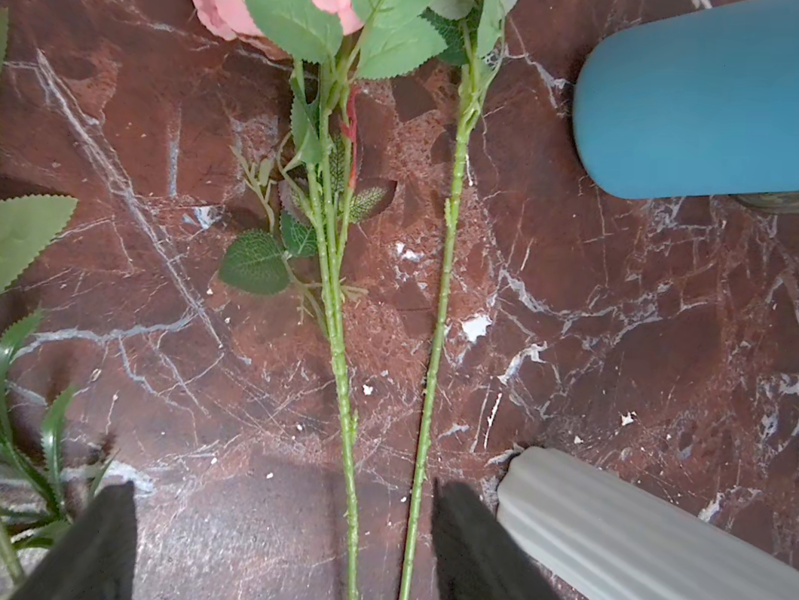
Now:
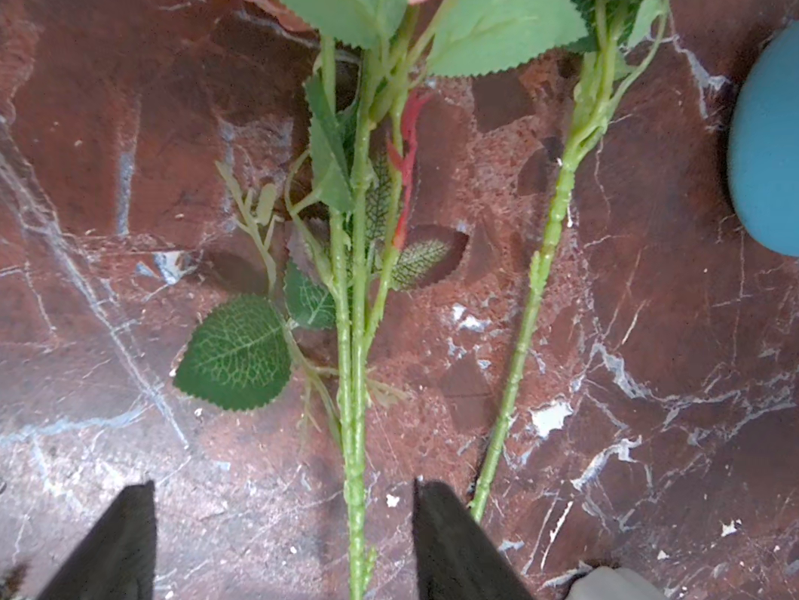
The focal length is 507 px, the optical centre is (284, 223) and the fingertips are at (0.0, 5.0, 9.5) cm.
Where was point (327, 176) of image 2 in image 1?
[304, 141]
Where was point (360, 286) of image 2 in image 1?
[331, 222]
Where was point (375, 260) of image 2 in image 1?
[338, 205]
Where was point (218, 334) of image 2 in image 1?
[242, 251]
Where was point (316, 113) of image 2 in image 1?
[297, 103]
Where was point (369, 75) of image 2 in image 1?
[325, 79]
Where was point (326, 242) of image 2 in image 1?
[306, 190]
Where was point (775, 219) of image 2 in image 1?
[613, 174]
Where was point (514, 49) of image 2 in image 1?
[408, 60]
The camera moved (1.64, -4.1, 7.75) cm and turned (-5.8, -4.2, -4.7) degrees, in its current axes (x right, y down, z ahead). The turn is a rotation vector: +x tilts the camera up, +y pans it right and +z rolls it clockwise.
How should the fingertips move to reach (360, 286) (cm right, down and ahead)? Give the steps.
Match in image 1: (331, 222)
Lens distortion: small
Without the rotation = (331, 222) rotated by (5.8, 4.2, 4.7) degrees = (371, 176)
Parallax in y = 176 - 286 = -110 px
Pixels from centre = 176 - 223 = -47 px
Depth = (focal length * move down - pixels from centre * move ahead) / parallax = (507 * (-4.1) - (-47) * 7.75) / (-110) = (-2078.7 - (-364.25)) / (-110) = -1714.45 / (-110) = 15.6 cm
Right of the camera = (x - centre x) * depth / focal length = (360 - 284) * 15.6 / 507 = 2.3 cm
Down from the camera = (y - centre y) * depth / focal length = (286 - 223) * 15.6 / 507 = 1.9 cm
From the fingertips = (right, down, depth) - fingertips = (2.3, 1.9, 15.6) - (0.0, 5.0, 9.5) = (2.3, -3.1, 6.1) cm
If I closed now, would that point be between the fingertips? no
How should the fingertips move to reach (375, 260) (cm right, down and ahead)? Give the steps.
Match in image 1: (338, 205)
Lens distortion: small
Without the rotation = (338, 205) rotated by (5.8, 4.2, 4.7) degrees = (380, 159)
Parallax in y = 159 - 260 = -101 px
Pixels from centre = 159 - 223 = -64 px
Depth = (focal length * move down - pixels from centre * move ahead) / parallax = (507 * (-4.1) - (-64) * 7.75) / (-101) = (-2078.7 - (-496)) / (-101) = -1582.7 / (-101) = 15.7 cm
Right of the camera = (x - centre x) * depth / focal length = (375 - 284) * 15.7 / 507 = 2.8 cm
Down from the camera = (y - centre y) * depth / focal length = (260 - 223) * 15.7 / 507 = 1.1 cm
From the fingertips = (right, down, depth) - fingertips = (2.8, 1.1, 15.7) - (0.0, 5.0, 9.5) = (2.8, -3.9, 6.2) cm
If I closed now, would that point be between the fingertips? no
